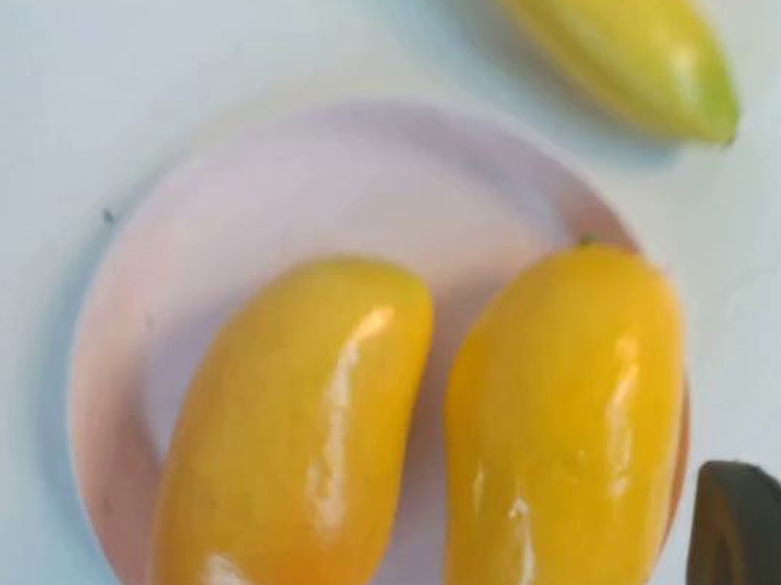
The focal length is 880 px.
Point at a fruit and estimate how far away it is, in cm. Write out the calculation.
Pixel: (281, 487)
Edge pixels: (174, 433), (399, 479)
Span in pixels = √((399 - 174)² + (479 - 433)²) = 230 px
True span ≈ 6.6 cm
Distance = focal length × true span / span in pixels = 880 × 6.6 / 230 = 25.3 cm
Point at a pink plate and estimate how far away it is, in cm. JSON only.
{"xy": [430, 187], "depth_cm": 27.2}
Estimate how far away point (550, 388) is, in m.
0.205
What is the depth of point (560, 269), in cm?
22.4
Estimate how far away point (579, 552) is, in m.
0.205
